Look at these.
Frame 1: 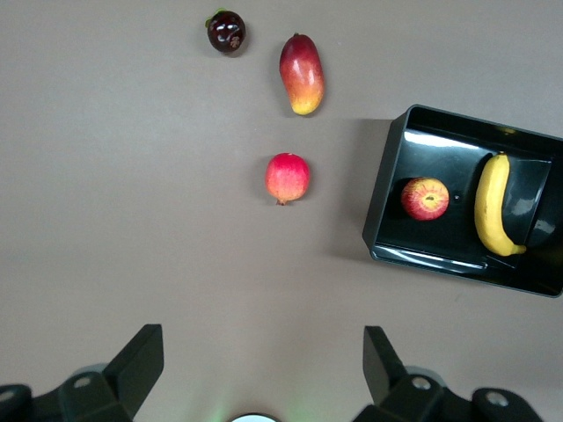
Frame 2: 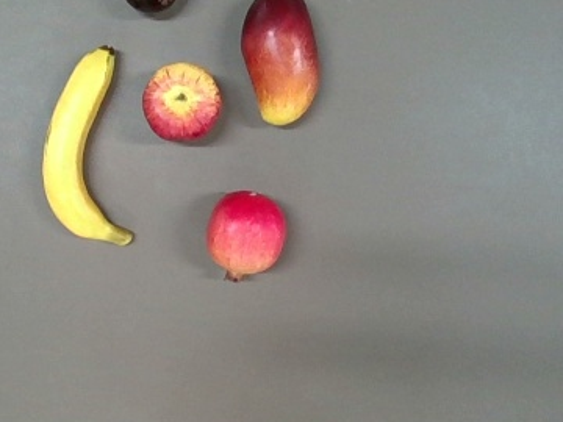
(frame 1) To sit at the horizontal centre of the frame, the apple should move left.
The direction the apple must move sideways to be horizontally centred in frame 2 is right.
